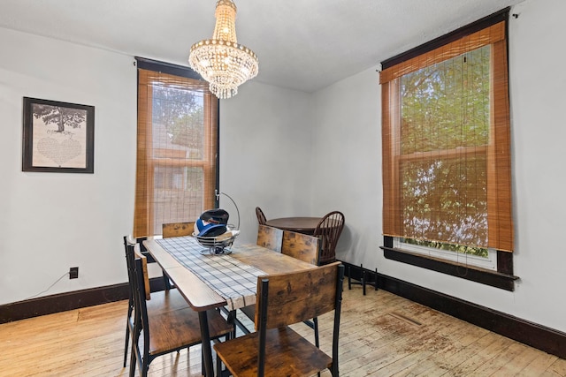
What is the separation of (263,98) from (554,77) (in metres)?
2.99

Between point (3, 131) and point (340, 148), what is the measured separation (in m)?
3.57

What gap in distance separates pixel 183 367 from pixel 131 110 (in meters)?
2.58

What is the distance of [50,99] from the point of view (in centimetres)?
270

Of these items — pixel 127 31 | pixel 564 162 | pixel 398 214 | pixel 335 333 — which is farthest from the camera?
pixel 398 214

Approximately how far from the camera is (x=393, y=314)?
2639 mm

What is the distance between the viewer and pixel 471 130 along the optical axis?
8.03 ft

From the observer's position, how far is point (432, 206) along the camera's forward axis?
9.01 feet

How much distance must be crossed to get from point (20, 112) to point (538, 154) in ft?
14.4

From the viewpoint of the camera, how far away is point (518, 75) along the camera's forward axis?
2.21m

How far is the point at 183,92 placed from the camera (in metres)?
3.34

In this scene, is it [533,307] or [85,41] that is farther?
[85,41]

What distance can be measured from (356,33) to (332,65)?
2.37 feet

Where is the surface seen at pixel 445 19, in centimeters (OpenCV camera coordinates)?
(141, -147, 244)

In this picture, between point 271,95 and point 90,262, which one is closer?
point 90,262

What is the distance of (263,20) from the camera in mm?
2408

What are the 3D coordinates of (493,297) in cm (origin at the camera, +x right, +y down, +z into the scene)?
(176, 91, 234)

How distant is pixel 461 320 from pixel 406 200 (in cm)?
119

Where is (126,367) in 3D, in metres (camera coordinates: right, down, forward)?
(-1.05, 1.20, 1.87)

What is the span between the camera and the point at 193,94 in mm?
3393

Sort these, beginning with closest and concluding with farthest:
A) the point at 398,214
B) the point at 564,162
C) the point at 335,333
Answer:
the point at 335,333 → the point at 564,162 → the point at 398,214

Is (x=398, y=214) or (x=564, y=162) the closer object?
(x=564, y=162)

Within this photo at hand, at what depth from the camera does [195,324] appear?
5.11 feet
